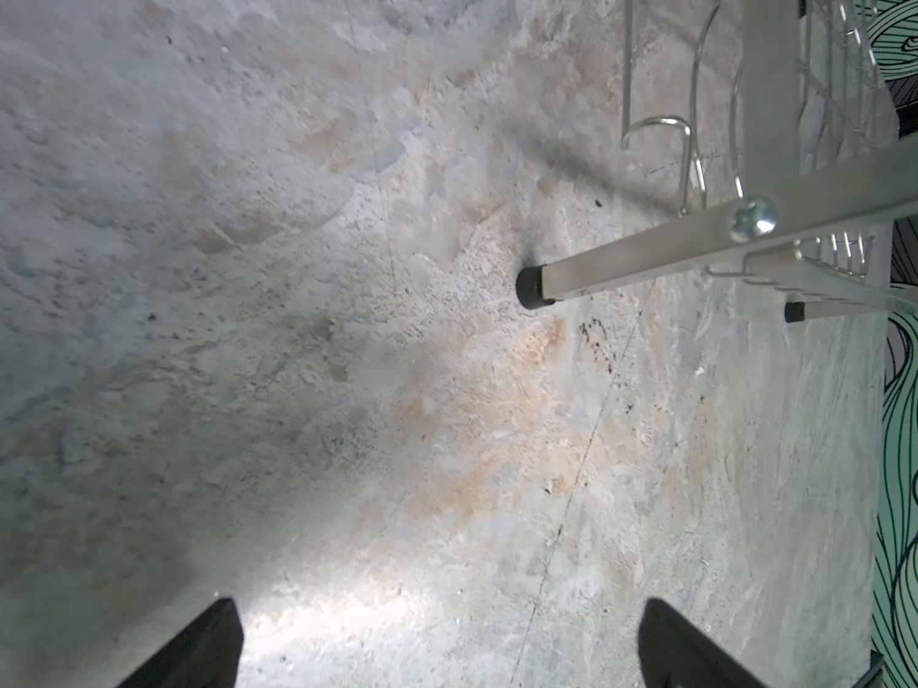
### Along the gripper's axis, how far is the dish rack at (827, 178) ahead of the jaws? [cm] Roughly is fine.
4

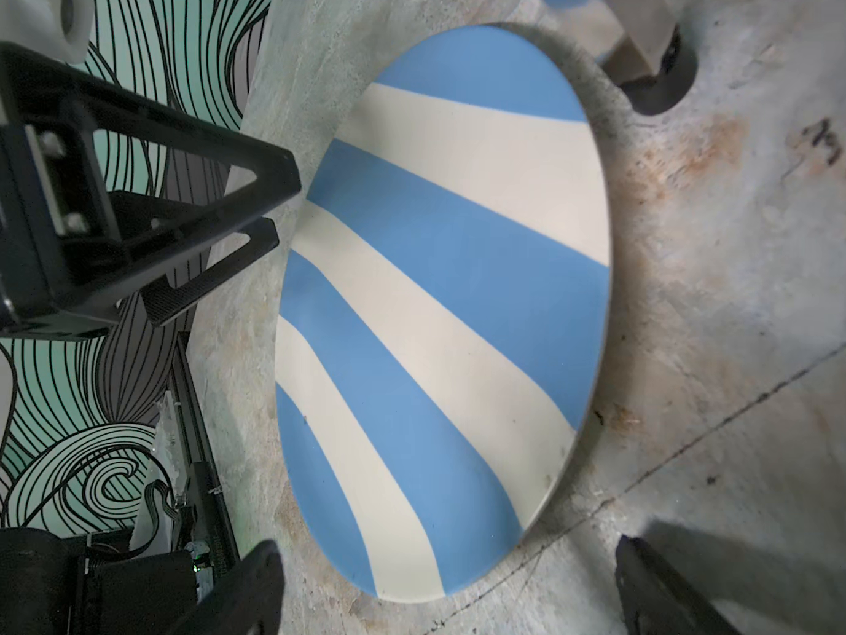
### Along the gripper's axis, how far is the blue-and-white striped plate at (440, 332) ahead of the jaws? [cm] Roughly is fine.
7

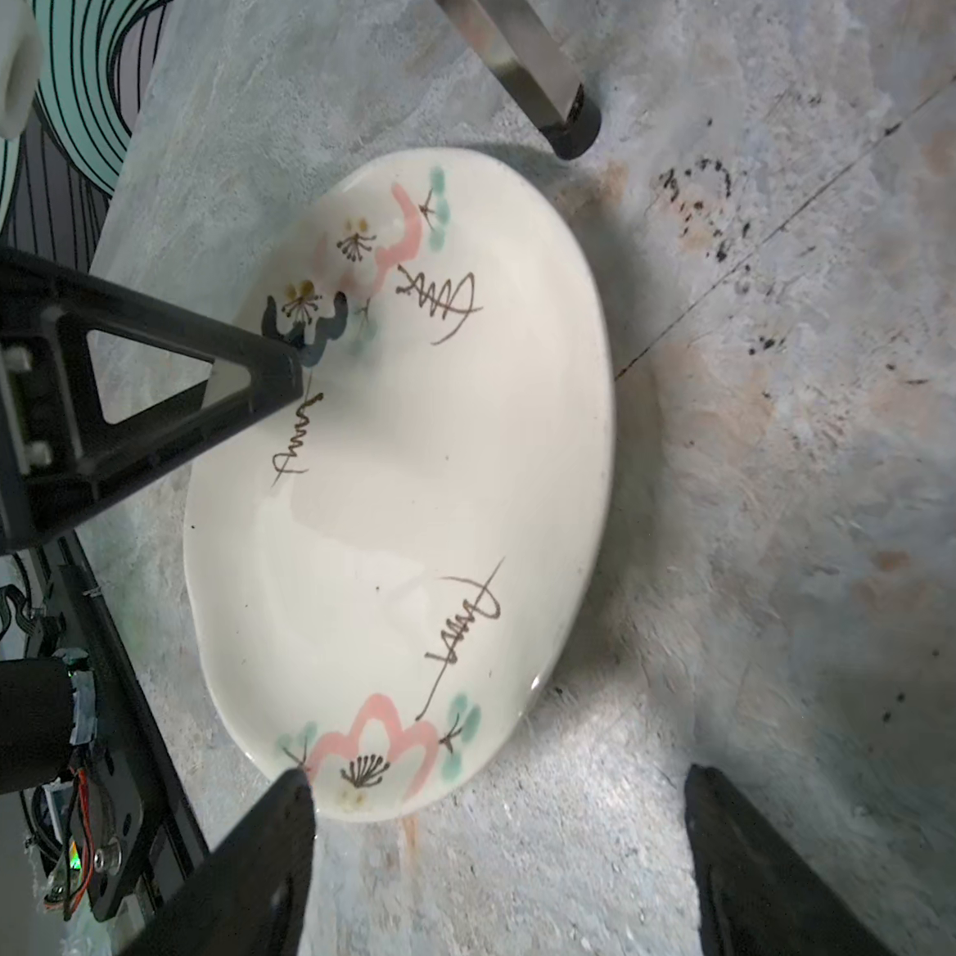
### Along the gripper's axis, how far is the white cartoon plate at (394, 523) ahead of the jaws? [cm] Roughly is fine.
10

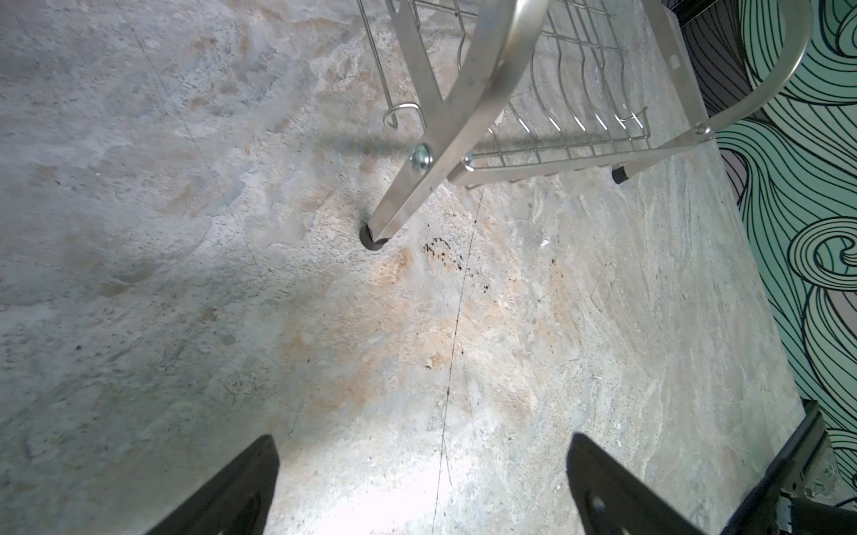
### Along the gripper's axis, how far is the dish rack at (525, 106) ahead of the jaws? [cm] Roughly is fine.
26

